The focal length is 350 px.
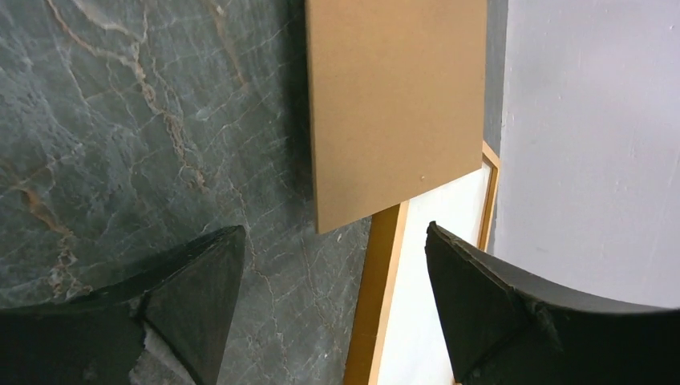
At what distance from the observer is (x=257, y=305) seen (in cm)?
17.2

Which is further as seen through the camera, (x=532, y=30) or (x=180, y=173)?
(x=532, y=30)

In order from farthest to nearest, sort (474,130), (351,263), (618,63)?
1. (618,63)
2. (474,130)
3. (351,263)

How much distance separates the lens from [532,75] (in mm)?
561

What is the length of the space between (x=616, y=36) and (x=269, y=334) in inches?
23.87

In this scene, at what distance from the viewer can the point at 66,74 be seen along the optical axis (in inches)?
3.88

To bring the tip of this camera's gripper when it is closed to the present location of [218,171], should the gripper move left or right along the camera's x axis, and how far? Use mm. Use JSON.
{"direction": "left", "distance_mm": 48}

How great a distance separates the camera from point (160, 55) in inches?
4.69

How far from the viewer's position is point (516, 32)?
55.0 centimetres

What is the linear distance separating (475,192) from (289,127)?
1.195ft

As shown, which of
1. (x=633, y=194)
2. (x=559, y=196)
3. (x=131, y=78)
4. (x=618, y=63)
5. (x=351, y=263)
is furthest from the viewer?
(x=559, y=196)

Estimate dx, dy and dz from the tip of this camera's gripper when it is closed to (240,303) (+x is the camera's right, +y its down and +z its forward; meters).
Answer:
(-0.045, 0.035, 0.014)

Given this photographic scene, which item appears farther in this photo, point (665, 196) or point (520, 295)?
point (665, 196)

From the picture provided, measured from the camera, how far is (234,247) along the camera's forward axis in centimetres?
13.3

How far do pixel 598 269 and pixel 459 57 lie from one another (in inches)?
20.90

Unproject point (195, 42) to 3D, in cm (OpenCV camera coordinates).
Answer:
(-5.3, -5.6, 12.9)

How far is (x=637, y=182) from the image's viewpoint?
0.536 m

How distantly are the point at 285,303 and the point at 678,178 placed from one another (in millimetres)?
623

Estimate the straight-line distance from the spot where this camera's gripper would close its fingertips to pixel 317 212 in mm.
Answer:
15

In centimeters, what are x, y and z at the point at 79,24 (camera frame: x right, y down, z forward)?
(-7.5, -4.9, 10.0)

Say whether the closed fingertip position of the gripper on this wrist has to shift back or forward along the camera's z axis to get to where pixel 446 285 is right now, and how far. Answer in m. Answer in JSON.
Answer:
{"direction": "back", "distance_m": 0.029}

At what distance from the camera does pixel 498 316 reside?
0.082 meters

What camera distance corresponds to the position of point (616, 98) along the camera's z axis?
1.683ft

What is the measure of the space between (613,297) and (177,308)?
766mm

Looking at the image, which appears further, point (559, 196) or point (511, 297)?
point (559, 196)

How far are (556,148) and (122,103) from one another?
644 mm

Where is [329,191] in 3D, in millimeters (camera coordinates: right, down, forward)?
(-4, -1, 164)
